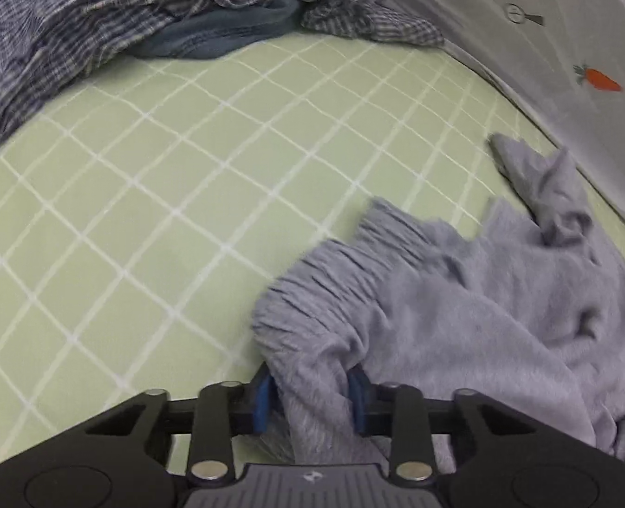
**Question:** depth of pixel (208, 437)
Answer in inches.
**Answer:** 2.6

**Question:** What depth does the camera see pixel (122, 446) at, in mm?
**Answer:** 58

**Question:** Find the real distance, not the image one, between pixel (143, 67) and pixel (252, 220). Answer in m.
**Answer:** 0.172

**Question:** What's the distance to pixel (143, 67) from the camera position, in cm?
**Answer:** 22.7

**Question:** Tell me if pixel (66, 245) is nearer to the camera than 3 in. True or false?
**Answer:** False.

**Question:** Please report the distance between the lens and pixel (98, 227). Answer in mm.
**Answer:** 170

